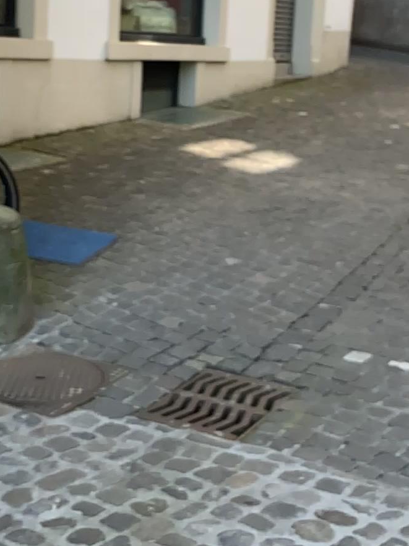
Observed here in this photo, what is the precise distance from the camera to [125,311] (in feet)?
14.4

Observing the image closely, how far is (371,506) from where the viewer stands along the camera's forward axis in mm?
2851

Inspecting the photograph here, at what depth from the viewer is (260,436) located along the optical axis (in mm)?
3342

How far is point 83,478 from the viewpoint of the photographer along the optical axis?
299cm

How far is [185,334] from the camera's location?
4.17 metres

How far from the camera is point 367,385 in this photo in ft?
12.1

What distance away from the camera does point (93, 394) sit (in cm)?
365

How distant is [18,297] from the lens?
4.34 m

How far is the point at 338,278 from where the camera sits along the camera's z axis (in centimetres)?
485
